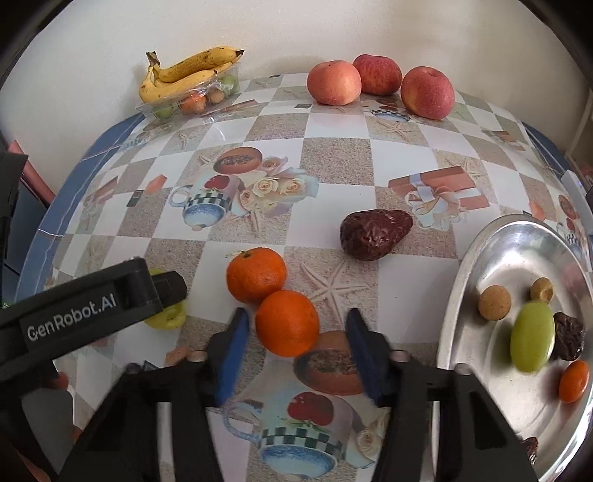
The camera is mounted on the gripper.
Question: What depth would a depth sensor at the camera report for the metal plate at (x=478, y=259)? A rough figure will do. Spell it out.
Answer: Eleven centimetres.

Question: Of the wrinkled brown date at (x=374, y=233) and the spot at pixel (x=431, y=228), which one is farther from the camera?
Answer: The spot at pixel (x=431, y=228).

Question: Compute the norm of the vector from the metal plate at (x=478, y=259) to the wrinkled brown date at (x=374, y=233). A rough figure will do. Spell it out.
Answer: Seven centimetres.

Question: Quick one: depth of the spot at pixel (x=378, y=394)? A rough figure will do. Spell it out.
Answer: Six centimetres.

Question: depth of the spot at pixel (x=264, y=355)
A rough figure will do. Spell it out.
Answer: Thirteen centimetres.

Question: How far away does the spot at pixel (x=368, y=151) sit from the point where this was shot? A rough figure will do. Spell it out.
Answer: Nineteen centimetres.

